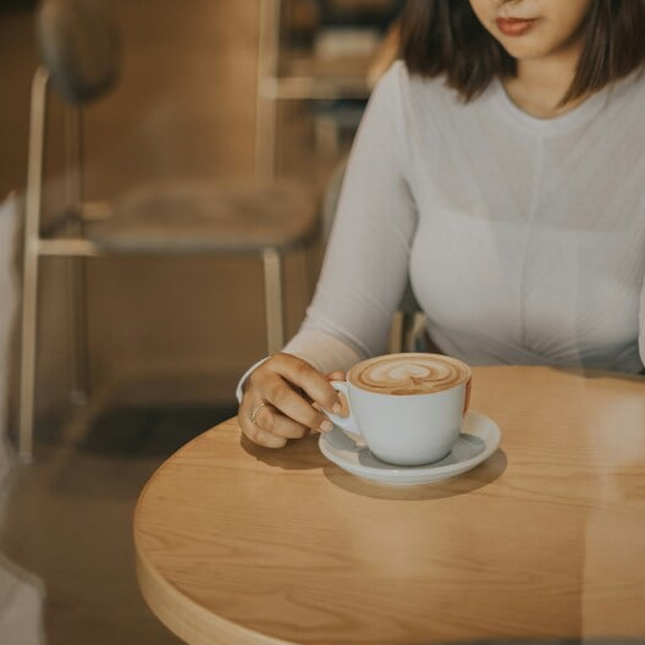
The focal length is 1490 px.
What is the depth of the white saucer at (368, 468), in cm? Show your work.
Edges: (320, 453), (500, 435)
Actual span ≈ 13.3 cm
Span in the image = √((500 − 320)² + (453 − 435)²) = 181 px
Distance from the camera = focal length × actual span / span in the image = 1490 × 13.3 / 181 = 109.5 cm
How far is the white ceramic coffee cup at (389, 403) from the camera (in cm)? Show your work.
Edges: (326, 414), (466, 413)
Actual span ≈ 10.0 cm
Span in the image = √((466 − 326)² + (414 − 413)²) = 140 px
Distance from the camera = focal length × actual span / span in the image = 1490 × 10.0 / 140 = 106.4 cm
